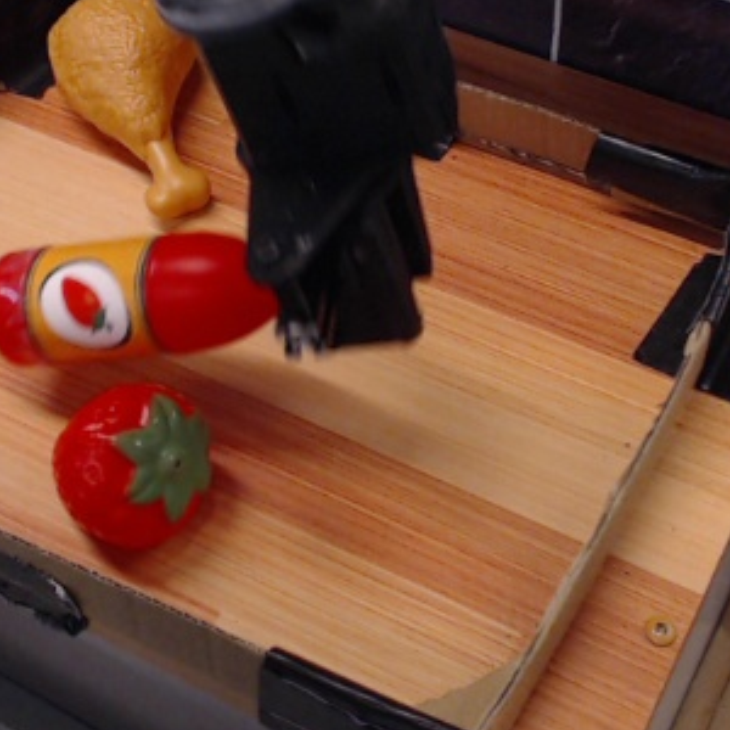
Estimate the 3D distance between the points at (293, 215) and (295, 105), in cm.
2.4
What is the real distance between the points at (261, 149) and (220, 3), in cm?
4.1
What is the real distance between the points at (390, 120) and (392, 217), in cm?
6.0
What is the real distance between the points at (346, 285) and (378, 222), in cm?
1.8
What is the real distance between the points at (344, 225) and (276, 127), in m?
0.028
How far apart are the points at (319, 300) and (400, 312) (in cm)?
3.6
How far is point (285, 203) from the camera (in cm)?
32.6
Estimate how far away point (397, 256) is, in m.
0.356
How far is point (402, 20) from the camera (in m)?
0.308
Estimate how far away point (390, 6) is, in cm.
30.4
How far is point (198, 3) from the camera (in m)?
0.310
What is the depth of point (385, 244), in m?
0.346
